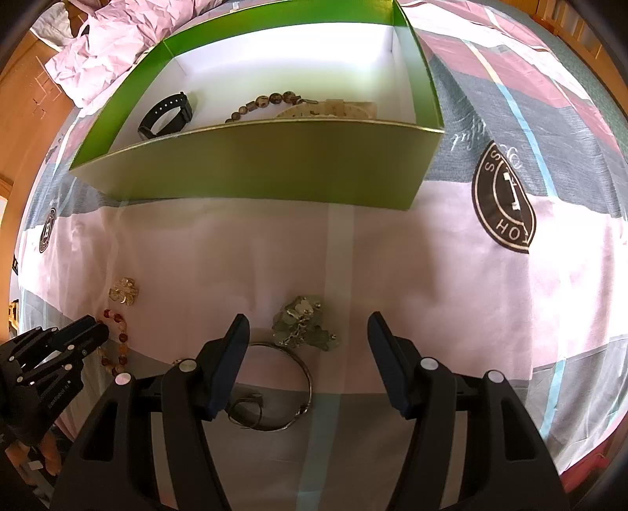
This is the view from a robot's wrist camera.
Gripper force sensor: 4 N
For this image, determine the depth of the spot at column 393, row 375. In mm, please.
around 78 mm
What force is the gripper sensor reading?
4 N
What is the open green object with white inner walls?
Box
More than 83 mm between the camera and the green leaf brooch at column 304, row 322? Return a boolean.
true
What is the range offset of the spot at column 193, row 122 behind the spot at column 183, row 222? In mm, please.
around 29 mm
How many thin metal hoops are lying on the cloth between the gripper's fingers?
Just one
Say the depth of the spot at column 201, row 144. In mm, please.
around 98 mm
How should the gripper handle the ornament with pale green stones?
Grip it gently
